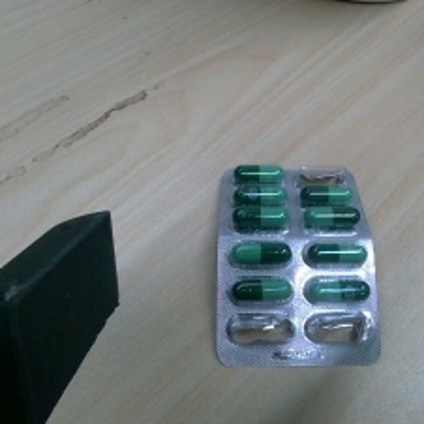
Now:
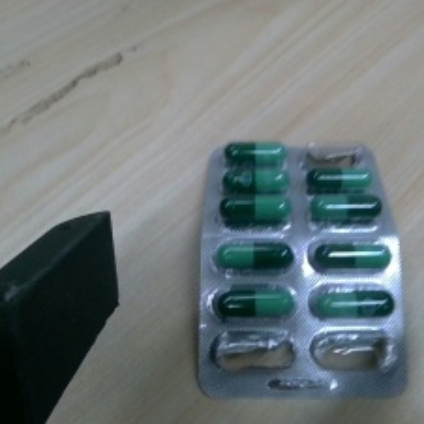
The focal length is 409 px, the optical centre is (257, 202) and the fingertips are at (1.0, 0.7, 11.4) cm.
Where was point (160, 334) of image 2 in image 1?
[184, 317]
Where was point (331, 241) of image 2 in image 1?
[320, 242]
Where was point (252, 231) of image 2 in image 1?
[258, 235]
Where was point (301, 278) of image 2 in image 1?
[296, 271]
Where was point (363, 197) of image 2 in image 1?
[345, 209]
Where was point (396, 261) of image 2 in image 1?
[371, 258]
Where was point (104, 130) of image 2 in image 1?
[133, 154]
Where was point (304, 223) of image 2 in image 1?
[299, 229]
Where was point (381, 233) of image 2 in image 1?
[359, 237]
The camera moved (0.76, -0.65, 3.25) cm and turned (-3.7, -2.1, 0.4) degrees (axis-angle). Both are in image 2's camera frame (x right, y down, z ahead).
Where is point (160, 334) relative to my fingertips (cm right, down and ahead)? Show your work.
In image 1: (184, 317)
Lens distortion: small
Without the rotation = (184, 317) rotated by (3.7, 2.1, -0.4) degrees = (201, 289)
Parallax in y = 289 - 334 = -45 px
Pixels from centre = 289 - 202 = 87 px
Depth = (focal length * move down - pixels from centre * move ahead) / parallax = (409 * (-0.65) - 87 * 3.25) / (-45) = (-265.85 - 282.75) / (-45) = -548.6 / (-45) = 12.2 cm
Right of the camera = (x - centre x) * depth / focal length = (160 - 257) * 12.2 / 409 = -2.9 cm
Down from the camera = (y - centre y) * depth / focal length = (334 - 202) * 12.2 / 409 = 3.9 cm
Offset = (right, down, depth) - fingertips = (-2.9, 3.9, 12.2) - (1.0, 0.7, 11.4) = (-3.9, 3.2, 0.8) cm
Would closing now pinch that exact spot? no
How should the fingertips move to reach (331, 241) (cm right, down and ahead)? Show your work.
In image 1: (320, 242)
Lens distortion: small
Without the rotation = (320, 242) rotated by (3.7, 2.1, -0.4) degrees = (335, 215)
Parallax in y = 215 - 241 = -26 px
Pixels from centre = 215 - 202 = 13 px
Depth = (focal length * move down - pixels from centre * move ahead) / parallax = (409 * (-0.65) - 13 * 3.25) / (-26) = (-265.85 - 42.25) / (-26) = -308.1 / (-26) = 11.9 cm
Right of the camera = (x - centre x) * depth / focal length = (331 - 257) * 11.9 / 409 = 2.2 cm
Down from the camera = (y - centre y) * depth / focal length = (241 - 202) * 11.9 / 409 = 1.1 cm
Offset = (right, down, depth) - fingertips = (2.2, 1.1, 11.9) - (1.0, 0.7, 11.4) = (1.2, 0.4, 0.5) cm
Would closing now pinch that exact spot? yes
